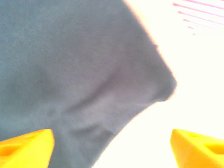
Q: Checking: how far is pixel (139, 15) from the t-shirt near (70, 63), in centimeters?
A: Roughly 9.8 centimeters.
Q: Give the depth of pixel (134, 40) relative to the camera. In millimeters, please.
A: Roughly 159 millimeters.
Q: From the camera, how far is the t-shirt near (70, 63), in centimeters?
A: Roughly 13.6 centimeters.
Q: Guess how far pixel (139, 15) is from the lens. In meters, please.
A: Roughly 0.159 meters.
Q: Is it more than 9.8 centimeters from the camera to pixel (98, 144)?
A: Yes.
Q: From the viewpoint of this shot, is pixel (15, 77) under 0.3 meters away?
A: Yes.
